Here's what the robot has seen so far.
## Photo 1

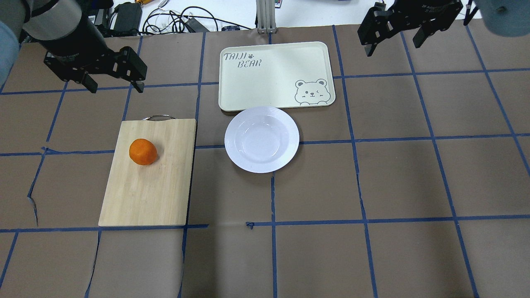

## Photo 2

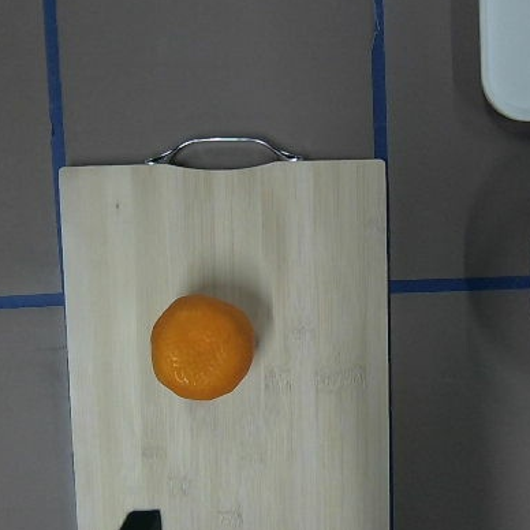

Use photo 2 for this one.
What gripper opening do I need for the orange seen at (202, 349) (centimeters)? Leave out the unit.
6.8
